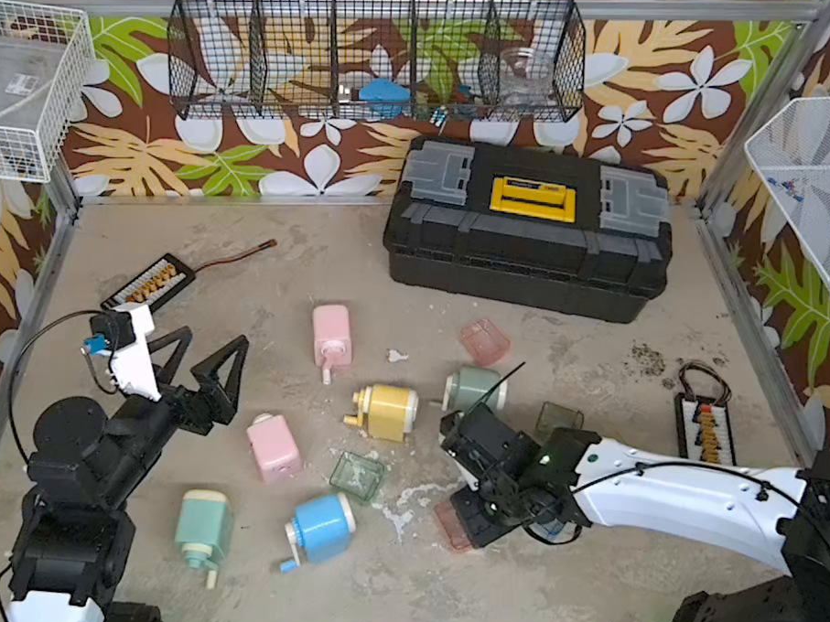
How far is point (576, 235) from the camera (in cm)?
94.3
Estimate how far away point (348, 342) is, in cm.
96.4
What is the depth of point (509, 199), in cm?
99.4
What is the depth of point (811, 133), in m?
1.00
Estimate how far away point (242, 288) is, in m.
1.11
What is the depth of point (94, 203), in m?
1.27
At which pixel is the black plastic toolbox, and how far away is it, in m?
(563, 230), 0.954 m
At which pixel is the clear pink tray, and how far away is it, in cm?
(486, 345), 103.5 cm
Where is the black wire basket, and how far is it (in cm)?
(424, 48), 99.2 cm
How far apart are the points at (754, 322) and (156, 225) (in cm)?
104.5
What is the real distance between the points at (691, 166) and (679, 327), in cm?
33.2
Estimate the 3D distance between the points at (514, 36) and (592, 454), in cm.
62.5
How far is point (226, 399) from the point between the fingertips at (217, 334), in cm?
9.0
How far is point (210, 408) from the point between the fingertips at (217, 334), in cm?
9.3
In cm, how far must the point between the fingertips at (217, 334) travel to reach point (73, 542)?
24.3
